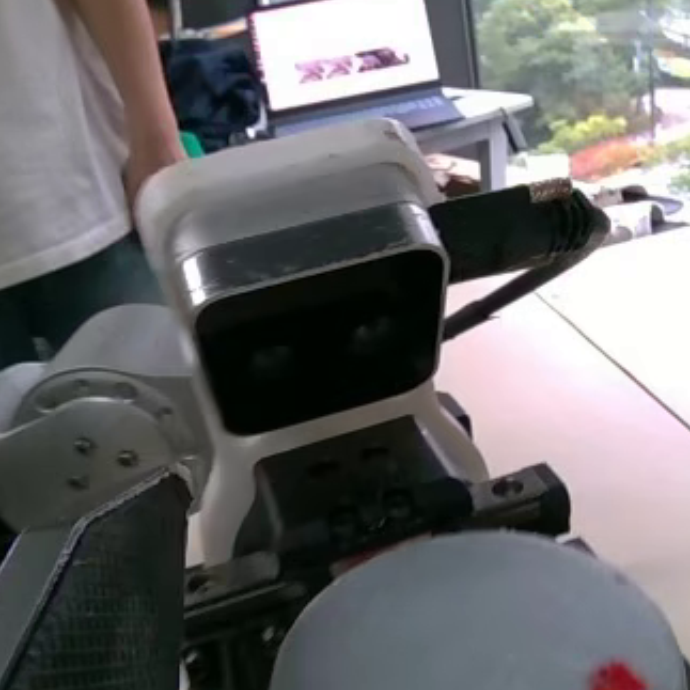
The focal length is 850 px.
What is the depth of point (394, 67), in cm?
127.9
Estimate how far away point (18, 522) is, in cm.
24.0
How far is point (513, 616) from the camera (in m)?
0.093
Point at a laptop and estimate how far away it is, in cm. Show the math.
Pixel: (347, 56)
Edge pixels: (264, 83), (434, 50)
Size in the image = sqrt((434 - 264)^2 + (83 - 50)^2) = 173 px
Real size ≈ 26.6 cm
Distance from the camera = focal length * real size / size in the image = 850 * 26.6 / 173 = 130.7 cm
